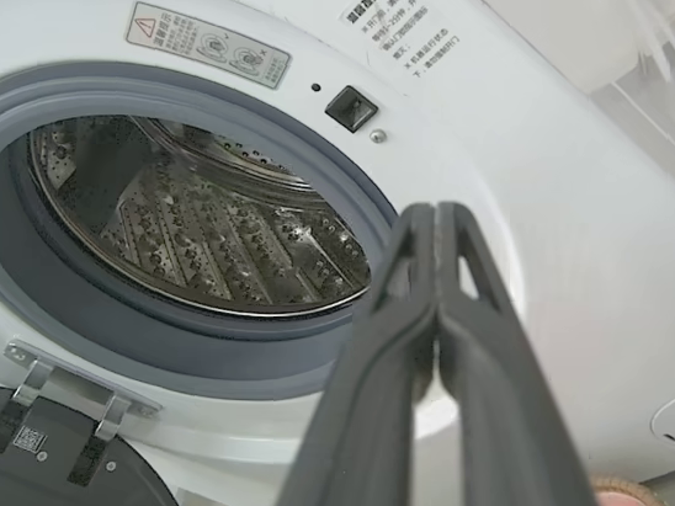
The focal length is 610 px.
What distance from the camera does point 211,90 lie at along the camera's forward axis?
34.3 cm

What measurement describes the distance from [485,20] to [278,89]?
0.123 meters

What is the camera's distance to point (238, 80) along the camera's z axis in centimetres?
33.2

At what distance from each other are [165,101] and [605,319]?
30.9 cm

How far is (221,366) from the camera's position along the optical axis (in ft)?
1.941

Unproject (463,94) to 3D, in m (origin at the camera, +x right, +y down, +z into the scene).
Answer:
(0.062, -0.079, 0.288)

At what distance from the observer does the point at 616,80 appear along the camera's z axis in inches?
13.34

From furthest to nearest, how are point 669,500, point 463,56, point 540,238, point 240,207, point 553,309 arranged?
1. point 240,207
2. point 669,500
3. point 553,309
4. point 540,238
5. point 463,56

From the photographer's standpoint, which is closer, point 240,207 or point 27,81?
point 27,81

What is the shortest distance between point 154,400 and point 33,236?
0.623ft

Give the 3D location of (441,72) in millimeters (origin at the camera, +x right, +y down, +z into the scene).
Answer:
(50, -88, 282)

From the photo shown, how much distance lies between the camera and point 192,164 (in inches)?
33.58

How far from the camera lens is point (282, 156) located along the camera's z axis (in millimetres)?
362

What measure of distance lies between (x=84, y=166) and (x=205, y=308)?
23.5 cm

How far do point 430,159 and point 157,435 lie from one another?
0.445 m

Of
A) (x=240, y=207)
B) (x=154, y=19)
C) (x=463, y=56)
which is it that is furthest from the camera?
(x=240, y=207)

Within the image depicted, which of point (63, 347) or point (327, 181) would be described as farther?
point (63, 347)

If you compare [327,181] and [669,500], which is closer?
[327,181]

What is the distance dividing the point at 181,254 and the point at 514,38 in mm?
542

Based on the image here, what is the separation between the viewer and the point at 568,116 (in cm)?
28.6

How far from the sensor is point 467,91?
286 mm

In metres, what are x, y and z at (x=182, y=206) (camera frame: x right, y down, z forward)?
(-0.199, -0.063, 0.819)

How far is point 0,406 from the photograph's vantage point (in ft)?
1.838
